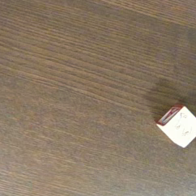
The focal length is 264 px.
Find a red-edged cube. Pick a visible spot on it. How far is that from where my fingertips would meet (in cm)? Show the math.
Where the fingertips would meet: at (81, 195), depth ≈ 9.5 cm
Red-edged cube: at (180, 125), depth ≈ 26.3 cm
Ahead = object depth − fingertip depth = 26.3 − 9.5 = 16.8 cm
Right of the fingertips ≈ 9.7 cm
Down from the fingertips ≈ -1.1 cm
Total distance = √(ahead² + right² + down²) = √(16.8² + 9.7² + (-1.1)²) = 19.4 cm
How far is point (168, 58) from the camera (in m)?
0.292
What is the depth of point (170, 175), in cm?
29.6
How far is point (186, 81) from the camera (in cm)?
29.3
